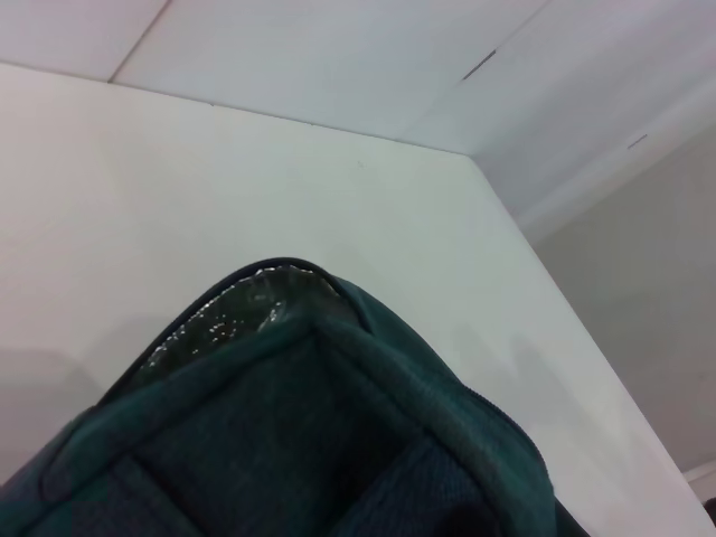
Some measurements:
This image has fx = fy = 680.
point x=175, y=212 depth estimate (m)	0.445
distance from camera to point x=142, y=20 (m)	0.431
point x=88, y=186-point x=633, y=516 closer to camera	point x=88, y=186
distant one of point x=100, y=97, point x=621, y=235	point x=621, y=235
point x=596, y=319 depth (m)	1.704
